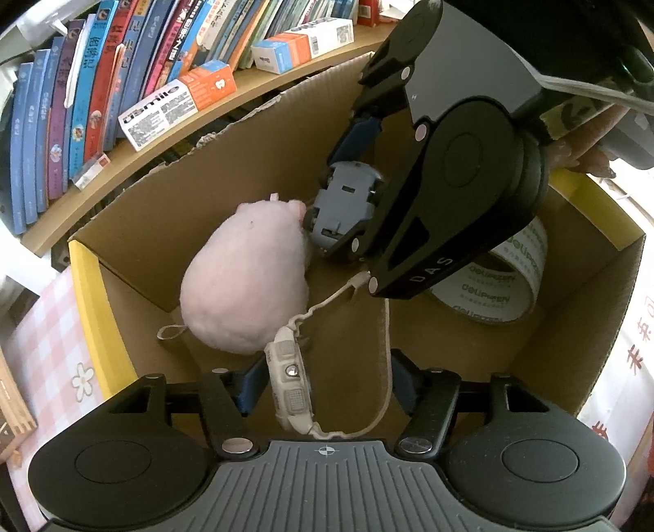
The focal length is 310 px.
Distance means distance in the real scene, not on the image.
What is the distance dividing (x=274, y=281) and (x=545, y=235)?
6.27 inches

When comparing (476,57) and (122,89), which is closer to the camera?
(476,57)

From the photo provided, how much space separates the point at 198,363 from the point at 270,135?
16.2cm

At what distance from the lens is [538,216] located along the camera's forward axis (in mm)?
147

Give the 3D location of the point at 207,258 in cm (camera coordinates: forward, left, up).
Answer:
(16.1, 6.8, 1.3)

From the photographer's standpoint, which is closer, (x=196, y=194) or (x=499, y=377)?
(x=499, y=377)

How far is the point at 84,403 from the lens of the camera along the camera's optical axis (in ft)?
0.66

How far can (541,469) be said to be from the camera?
0.04 m

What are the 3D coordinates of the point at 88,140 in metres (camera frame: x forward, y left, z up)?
(0.261, 0.298, 0.176)

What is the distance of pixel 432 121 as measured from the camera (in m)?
0.09

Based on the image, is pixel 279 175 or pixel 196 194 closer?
pixel 196 194

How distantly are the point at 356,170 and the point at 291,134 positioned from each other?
5.0 centimetres

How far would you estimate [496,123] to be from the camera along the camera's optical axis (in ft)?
0.22

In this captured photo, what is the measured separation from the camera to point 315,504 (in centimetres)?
4.4

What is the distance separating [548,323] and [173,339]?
10.11 inches

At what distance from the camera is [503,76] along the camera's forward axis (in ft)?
0.20

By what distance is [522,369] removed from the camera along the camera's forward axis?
0.507ft
